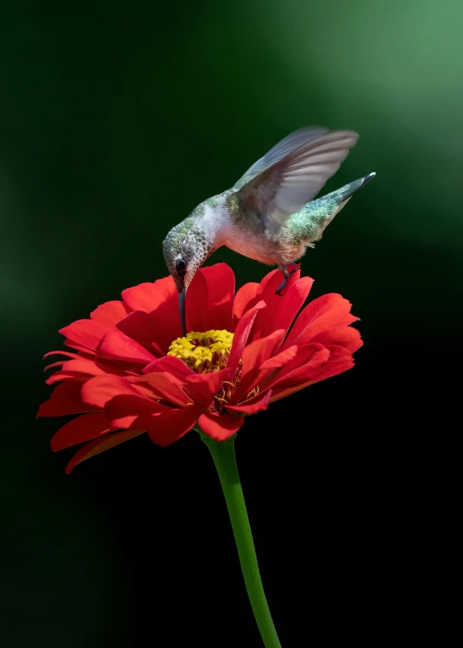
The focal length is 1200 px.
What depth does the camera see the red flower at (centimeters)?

Around 39.4 cm.

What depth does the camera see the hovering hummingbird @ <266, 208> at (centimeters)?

Around 44.2 cm.

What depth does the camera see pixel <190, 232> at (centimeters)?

Around 43.0 cm.

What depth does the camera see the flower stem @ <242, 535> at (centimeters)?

Around 34.6 cm.

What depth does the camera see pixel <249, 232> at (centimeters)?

Around 44.4 cm.

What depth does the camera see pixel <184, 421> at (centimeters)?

Around 34.0 cm.

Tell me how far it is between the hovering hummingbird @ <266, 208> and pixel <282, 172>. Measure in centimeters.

approx 1.6 cm

